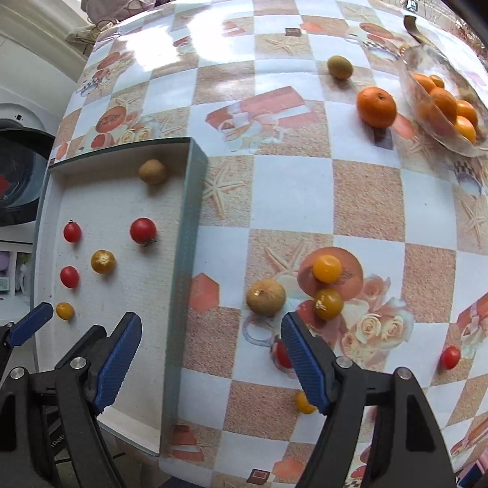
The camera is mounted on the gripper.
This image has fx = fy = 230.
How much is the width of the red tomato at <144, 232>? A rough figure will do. 2 cm.
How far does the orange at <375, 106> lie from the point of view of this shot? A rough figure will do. 12 cm.
